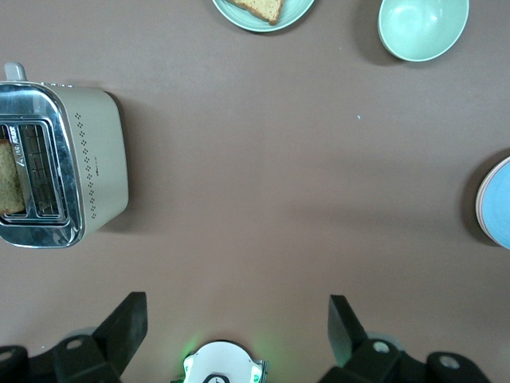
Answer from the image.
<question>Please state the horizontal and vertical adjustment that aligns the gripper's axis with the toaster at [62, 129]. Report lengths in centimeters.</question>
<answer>27.0 cm left, 13.1 cm up</answer>
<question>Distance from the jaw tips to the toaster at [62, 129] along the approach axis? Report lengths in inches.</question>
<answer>11.3 in</answer>
